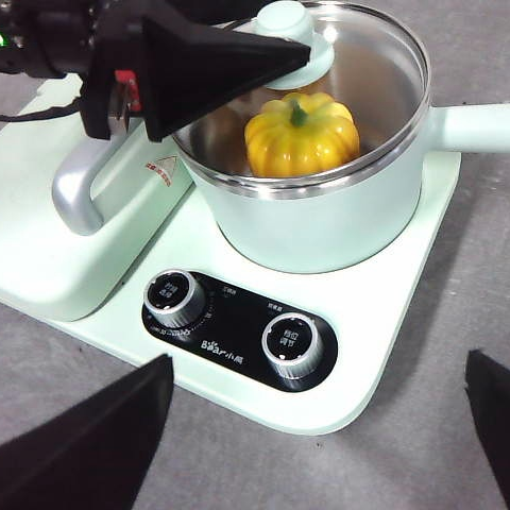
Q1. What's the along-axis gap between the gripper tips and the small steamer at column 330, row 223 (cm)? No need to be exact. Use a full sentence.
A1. Along the gripper's pointing direction, the small steamer at column 330, row 223 lies ahead of the fingertips by 15 centimeters.

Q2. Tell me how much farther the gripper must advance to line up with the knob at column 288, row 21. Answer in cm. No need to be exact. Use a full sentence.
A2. The forward offset of the knob at column 288, row 21 from the gripper's fingertips along the gripper's axis is 17 centimeters.

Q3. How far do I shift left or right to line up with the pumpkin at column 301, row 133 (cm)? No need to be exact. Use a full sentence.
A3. The lateral shift required before the jaws line up with the pumpkin at column 301, row 133 is 1 centimeter to the left.

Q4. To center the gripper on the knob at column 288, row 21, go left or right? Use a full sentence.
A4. The lateral correction needed for the knob at column 288, row 21 is to the left.

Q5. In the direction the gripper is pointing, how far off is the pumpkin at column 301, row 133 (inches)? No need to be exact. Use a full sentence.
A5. The forward distance from the fingertips along the approach axis to the pumpkin at column 301, row 133 is 9 inches.

